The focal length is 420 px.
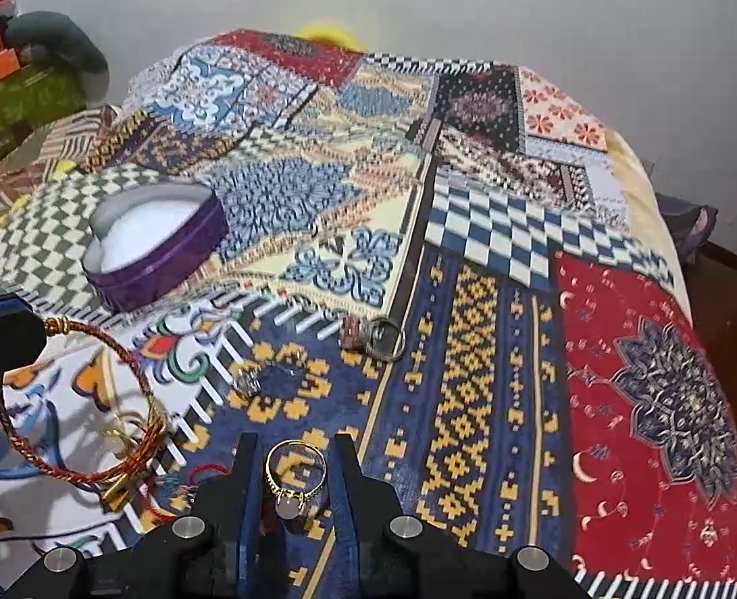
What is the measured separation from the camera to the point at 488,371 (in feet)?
0.601

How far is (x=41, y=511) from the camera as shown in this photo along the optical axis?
100 mm

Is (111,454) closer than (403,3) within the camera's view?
Yes

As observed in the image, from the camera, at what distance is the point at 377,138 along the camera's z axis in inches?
14.09

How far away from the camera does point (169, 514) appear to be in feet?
0.371

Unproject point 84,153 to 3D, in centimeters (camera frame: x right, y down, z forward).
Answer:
(-65.4, -37.7, 79.0)

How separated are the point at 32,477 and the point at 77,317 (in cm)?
14.4

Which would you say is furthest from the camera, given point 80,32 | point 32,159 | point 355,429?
point 80,32

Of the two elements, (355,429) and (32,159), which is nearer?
(355,429)

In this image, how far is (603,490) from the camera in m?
0.141

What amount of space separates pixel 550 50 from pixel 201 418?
1.466m

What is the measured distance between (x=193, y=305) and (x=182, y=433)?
0.222 ft

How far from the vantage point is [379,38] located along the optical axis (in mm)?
1186

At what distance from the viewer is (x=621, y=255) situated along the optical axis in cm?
27.4

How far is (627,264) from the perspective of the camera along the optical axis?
0.266 metres

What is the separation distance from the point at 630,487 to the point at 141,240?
0.304 metres

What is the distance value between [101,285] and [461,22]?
134.1cm

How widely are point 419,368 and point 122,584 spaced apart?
14.3 centimetres

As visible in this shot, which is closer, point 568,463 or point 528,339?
point 568,463

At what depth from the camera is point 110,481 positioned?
11.8 centimetres

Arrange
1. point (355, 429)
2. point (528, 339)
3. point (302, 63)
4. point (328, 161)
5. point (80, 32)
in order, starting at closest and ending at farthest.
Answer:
point (355, 429) → point (528, 339) → point (328, 161) → point (302, 63) → point (80, 32)

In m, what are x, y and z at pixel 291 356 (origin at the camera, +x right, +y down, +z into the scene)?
(-0.032, 0.024, 0.173)

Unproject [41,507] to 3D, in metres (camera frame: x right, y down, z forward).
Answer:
(-0.115, 0.074, 0.102)
